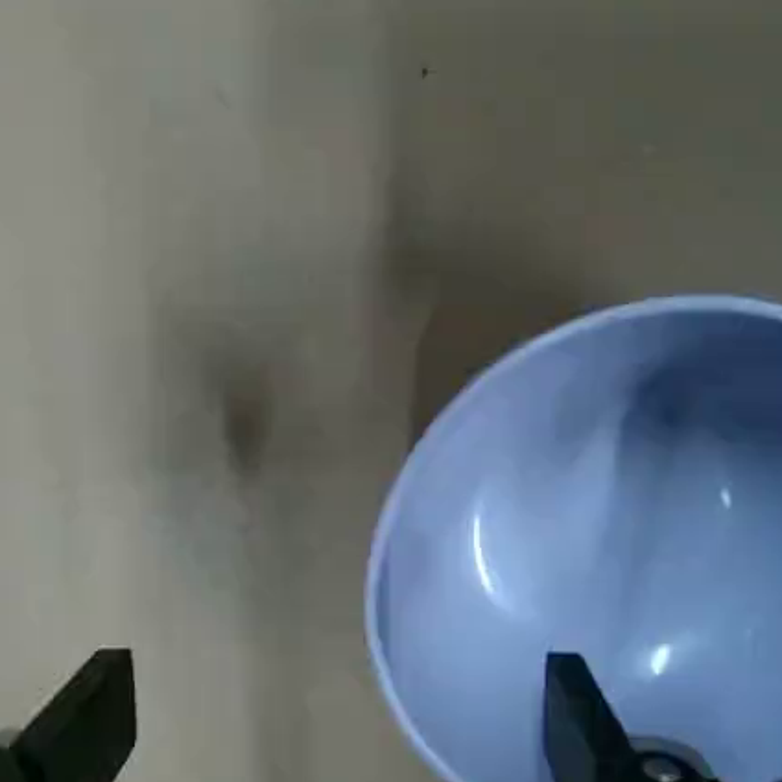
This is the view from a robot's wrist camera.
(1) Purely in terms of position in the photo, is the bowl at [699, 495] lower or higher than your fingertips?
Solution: Higher.
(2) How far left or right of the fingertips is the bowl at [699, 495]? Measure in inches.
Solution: Right by 3.8 inches.
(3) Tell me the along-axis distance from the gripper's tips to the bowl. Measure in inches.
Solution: 1.9 inches.
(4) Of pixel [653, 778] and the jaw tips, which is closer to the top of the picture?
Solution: The jaw tips.
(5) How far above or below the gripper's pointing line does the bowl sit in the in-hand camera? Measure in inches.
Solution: Up by 1.1 inches.
